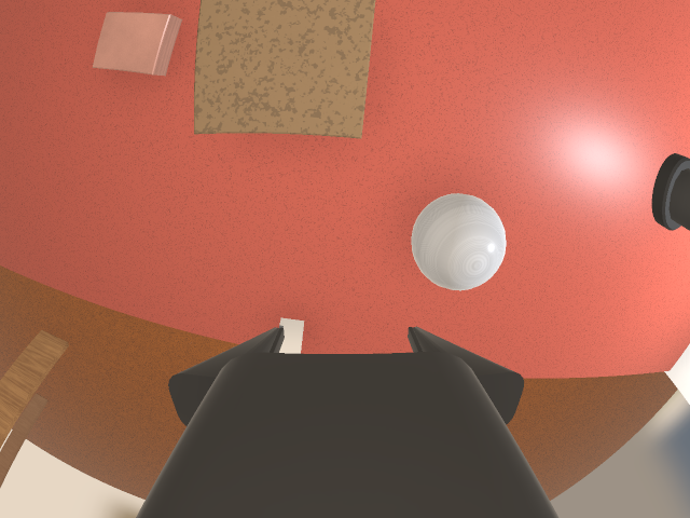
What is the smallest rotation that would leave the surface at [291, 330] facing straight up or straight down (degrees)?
90 degrees.
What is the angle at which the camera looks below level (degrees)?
62 degrees.
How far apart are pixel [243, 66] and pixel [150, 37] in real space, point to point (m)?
0.107 metres.
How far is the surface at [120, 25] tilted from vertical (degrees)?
90 degrees.
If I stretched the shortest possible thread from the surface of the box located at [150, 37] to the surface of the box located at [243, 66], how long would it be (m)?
0.047 metres.
